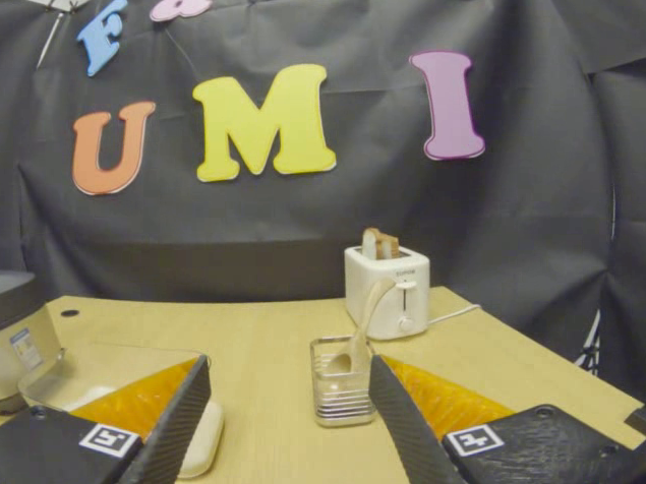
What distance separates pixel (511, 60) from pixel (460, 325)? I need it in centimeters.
About 75.0 centimeters
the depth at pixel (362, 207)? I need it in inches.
About 30.1 inches
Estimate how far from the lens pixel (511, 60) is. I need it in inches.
About 25.7 inches
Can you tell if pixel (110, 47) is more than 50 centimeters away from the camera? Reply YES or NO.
YES
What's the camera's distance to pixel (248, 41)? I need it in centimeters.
About 72.4 centimeters
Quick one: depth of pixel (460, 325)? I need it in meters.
About 0.594 meters
